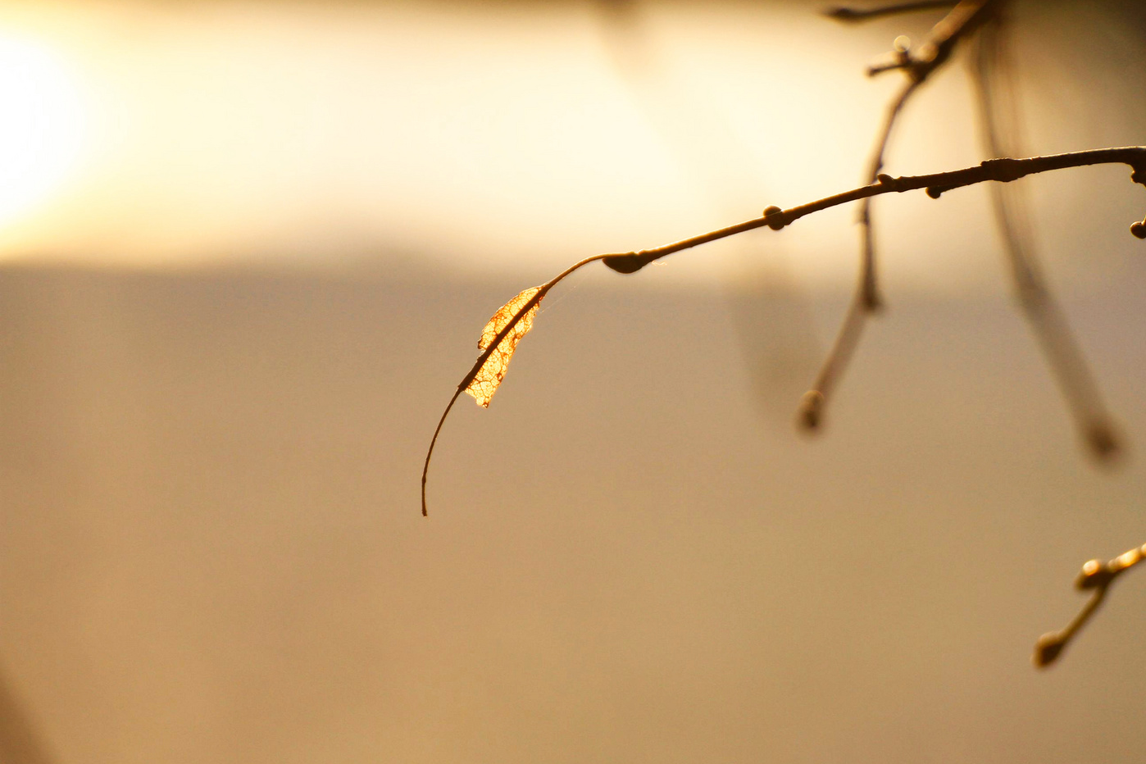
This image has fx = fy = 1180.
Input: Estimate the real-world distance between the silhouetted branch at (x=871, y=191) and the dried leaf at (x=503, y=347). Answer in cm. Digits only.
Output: 6.4
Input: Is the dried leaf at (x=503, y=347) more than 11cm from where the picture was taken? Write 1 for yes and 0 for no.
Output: 1
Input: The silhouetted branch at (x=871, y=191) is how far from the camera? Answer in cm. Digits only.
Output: 18.4
